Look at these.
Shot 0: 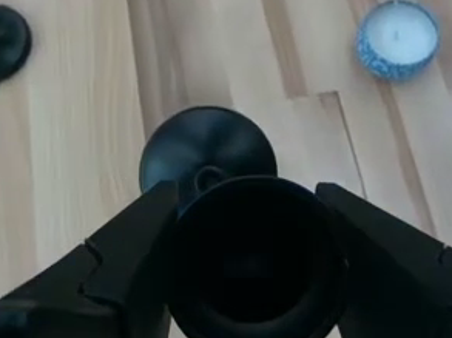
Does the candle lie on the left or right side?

Right

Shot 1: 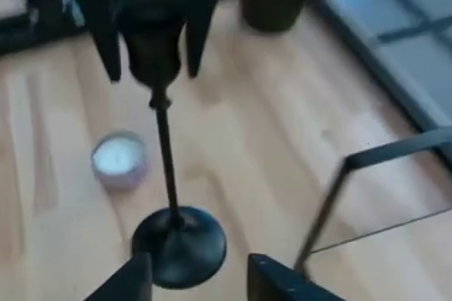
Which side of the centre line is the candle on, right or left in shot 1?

Left

